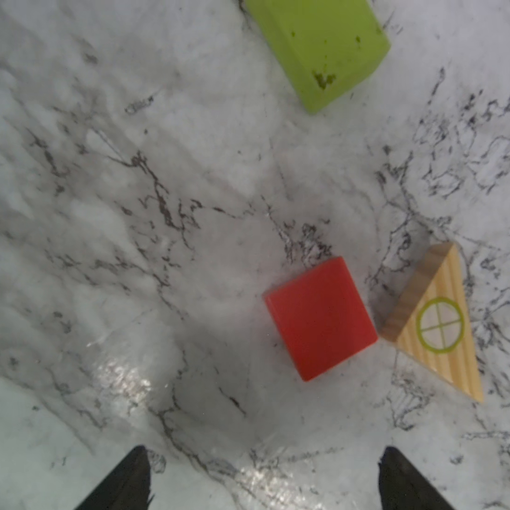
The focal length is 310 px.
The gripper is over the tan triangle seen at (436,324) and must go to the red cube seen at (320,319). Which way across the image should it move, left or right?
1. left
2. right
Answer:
1
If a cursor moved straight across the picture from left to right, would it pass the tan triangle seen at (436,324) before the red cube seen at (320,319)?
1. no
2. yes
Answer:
1
